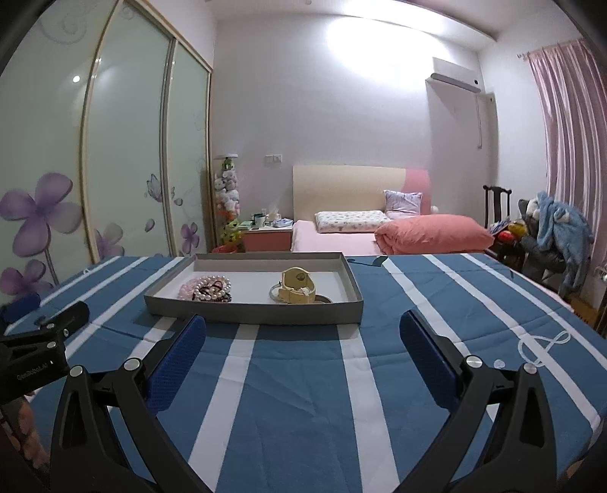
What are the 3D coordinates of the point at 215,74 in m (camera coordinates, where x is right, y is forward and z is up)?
(-0.978, 1.959, 1.922)

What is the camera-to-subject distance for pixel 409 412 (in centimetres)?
15.3

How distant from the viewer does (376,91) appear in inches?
80.14

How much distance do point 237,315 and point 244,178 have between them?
7.247ft

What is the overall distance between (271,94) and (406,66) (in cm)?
162.2

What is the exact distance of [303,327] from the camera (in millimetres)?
296

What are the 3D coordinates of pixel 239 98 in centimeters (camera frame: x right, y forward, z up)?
(-67.8, 206.0, 156.0)

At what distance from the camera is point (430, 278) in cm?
41.3

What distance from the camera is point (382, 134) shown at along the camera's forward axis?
2.167 metres

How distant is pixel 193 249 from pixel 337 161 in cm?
163.1

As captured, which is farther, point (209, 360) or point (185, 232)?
point (185, 232)

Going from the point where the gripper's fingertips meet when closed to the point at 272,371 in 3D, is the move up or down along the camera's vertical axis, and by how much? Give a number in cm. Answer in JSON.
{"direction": "down", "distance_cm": 9.5}

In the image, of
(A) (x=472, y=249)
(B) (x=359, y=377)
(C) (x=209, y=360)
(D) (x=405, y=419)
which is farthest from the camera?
(A) (x=472, y=249)

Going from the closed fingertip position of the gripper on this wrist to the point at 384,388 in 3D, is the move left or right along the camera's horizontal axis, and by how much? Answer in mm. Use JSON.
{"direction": "right", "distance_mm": 77}

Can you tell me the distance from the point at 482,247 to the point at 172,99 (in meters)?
2.418

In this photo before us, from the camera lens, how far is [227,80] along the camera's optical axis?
6.526ft

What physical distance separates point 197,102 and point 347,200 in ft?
5.932

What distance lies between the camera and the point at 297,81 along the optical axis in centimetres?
201.6

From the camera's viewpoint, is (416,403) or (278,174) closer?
(416,403)

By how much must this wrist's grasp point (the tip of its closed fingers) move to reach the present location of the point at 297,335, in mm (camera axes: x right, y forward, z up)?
(-8, 149, -76)

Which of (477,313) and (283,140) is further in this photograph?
(283,140)

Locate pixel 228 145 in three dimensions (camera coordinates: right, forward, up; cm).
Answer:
(-78.1, 219.4, 104.8)

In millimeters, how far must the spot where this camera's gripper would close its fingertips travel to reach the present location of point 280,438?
120

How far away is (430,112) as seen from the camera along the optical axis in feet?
6.793

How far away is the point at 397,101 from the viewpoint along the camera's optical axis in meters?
2.057

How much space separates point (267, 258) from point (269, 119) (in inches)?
83.75

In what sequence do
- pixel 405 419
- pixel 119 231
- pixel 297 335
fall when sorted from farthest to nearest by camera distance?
pixel 119 231, pixel 297 335, pixel 405 419
